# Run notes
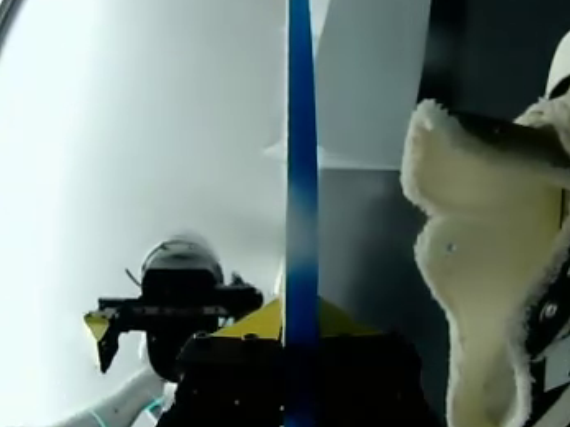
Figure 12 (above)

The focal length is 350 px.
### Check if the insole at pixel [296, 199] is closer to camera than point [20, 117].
Yes

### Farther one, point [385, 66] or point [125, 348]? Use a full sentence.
As for point [385, 66] and point [125, 348], the farther away is point [125, 348].

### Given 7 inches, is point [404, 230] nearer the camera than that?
No

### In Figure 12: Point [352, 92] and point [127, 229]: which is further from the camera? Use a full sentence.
In terms of distance to the camera, between point [352, 92] and point [127, 229] the larger belongs to point [127, 229].

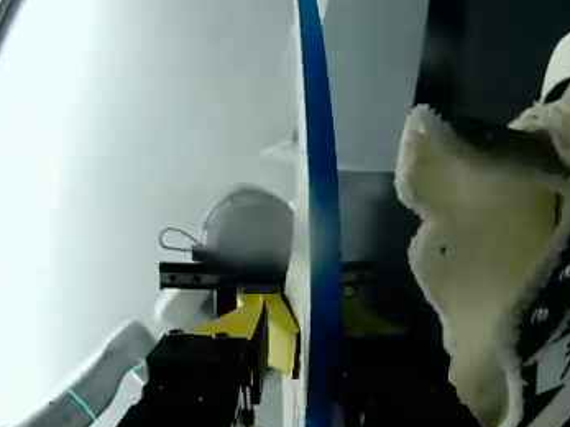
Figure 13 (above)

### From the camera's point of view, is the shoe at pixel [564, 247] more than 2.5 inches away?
Yes

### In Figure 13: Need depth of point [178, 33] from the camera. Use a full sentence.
Point [178, 33] lies at roughly 58.6 inches from the camera.

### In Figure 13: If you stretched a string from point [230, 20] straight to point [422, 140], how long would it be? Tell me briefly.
Straight-line distance, point [230, 20] to point [422, 140]: 67.0 inches.

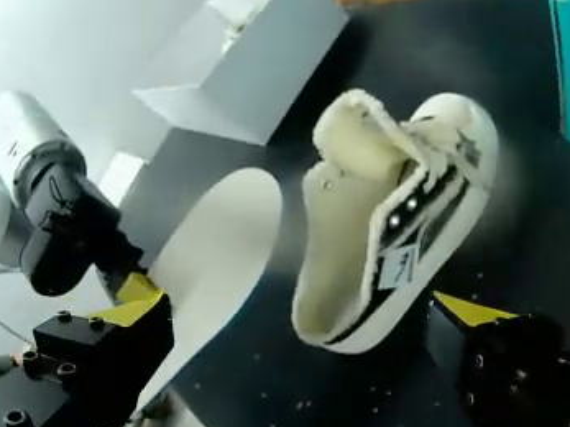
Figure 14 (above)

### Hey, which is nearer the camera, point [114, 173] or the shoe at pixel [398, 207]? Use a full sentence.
Measured from the camera, the closer of point [114, 173] and the shoe at pixel [398, 207] is the shoe at pixel [398, 207].

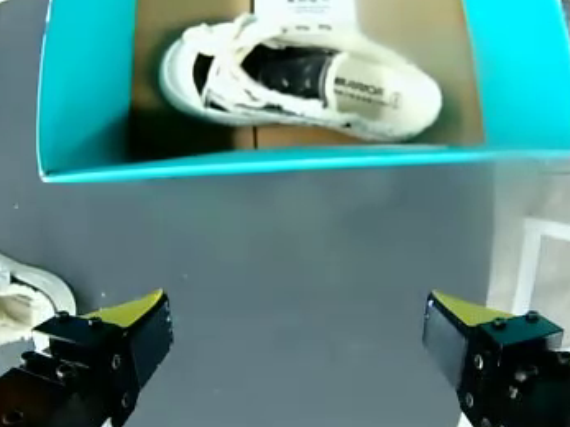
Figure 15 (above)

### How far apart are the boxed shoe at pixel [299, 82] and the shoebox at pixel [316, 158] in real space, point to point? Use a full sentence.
The real-world distance between the boxed shoe at pixel [299, 82] and the shoebox at pixel [316, 158] is approximately 4.2 inches.

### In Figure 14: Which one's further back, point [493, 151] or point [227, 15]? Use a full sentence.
Looking at point [493, 151] and point [227, 15], the one further back is point [227, 15].

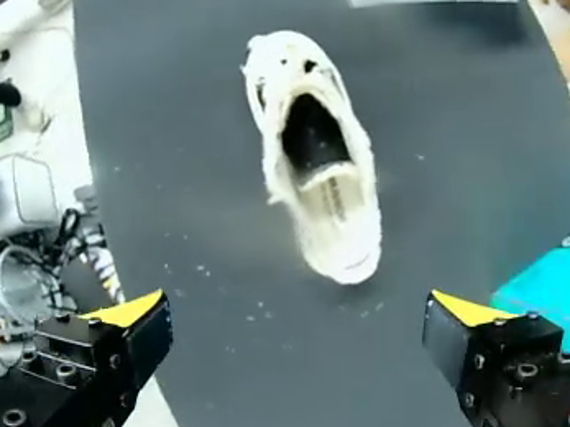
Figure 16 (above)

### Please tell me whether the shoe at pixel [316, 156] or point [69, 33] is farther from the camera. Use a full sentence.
Of the pair the shoe at pixel [316, 156] and point [69, 33], the one farther out is point [69, 33].

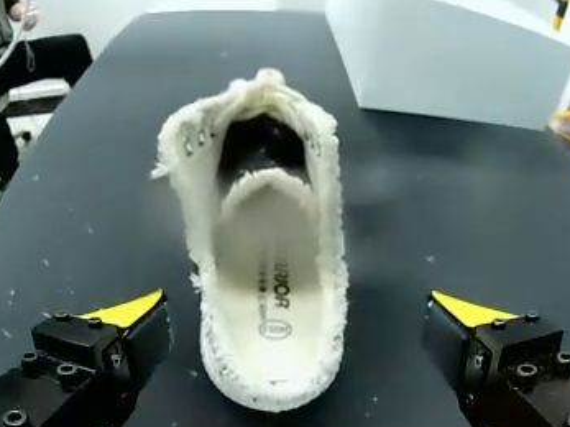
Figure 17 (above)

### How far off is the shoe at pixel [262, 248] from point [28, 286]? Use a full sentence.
Measured in 3D, the distance from point [28, 286] to the shoe at pixel [262, 248] is 6.8 inches.

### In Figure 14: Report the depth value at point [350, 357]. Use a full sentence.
The estimated depth of point [350, 357] from the camera is 11.3 inches.

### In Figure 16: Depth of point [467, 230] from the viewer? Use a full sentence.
From where the picture was taken, point [467, 230] is about 14.7 inches away.

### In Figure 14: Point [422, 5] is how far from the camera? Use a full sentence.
The camera is separated from point [422, 5] by 17.3 inches.

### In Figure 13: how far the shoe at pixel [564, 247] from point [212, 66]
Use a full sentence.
A string stretched from the shoe at pixel [564, 247] to point [212, 66] would measure 65.8 inches.

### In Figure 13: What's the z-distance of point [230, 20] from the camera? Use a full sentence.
Looking through the camera, point [230, 20] is about 60.2 inches away.

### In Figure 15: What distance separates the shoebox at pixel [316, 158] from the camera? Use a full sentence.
The picture puts the shoebox at pixel [316, 158] at a depth of 7.5 inches.

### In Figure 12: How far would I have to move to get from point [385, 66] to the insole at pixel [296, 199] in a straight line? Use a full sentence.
From point [385, 66] to the insole at pixel [296, 199] it is 14.2 inches.

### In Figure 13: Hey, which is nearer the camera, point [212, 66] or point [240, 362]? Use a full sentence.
Point [212, 66] and point [240, 362] differ in depth, and the closer of them is point [240, 362].

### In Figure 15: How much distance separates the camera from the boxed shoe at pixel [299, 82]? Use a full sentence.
The distance between the camera and the boxed shoe at pixel [299, 82] comes out to 10.5 inches.

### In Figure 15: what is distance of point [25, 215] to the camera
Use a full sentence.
The depth at point [25, 215] is 14.3 inches.

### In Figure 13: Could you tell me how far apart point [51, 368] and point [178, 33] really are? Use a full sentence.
Measured in 3D, the distance from point [51, 368] to point [178, 33] is 75.7 inches.

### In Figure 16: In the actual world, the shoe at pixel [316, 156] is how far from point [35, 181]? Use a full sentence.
The shoe at pixel [316, 156] and point [35, 181] sit about 40.1 inches from each other.

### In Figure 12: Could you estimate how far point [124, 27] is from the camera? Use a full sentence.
In camera coordinates, point [124, 27] has a depth of 56.6 inches.

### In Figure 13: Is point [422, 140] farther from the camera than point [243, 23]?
No

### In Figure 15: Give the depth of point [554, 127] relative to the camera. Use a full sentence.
The camera is separated from point [554, 127] by 8.2 inches.

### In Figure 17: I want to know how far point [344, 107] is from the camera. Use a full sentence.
Point [344, 107] sits 14.7 inches from the camera.

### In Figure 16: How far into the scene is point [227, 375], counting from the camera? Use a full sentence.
Along the camera's viewing axis, point [227, 375] is 14.3 inches out.

